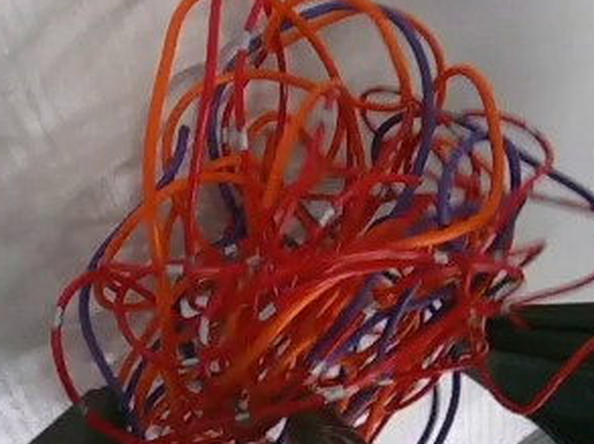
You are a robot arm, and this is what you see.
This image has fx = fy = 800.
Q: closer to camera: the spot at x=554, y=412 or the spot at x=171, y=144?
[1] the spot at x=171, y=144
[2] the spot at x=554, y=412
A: 1
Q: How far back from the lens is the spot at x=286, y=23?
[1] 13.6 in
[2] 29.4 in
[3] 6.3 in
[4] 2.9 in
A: 3
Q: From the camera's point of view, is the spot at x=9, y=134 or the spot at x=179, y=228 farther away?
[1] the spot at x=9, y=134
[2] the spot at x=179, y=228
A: 2
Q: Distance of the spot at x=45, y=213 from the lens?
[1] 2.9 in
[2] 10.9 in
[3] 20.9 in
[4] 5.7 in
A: 4
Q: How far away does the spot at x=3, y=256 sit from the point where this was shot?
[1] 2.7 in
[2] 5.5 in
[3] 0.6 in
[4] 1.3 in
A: 2
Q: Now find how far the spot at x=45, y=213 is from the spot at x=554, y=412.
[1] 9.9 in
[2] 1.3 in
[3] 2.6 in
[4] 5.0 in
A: 4
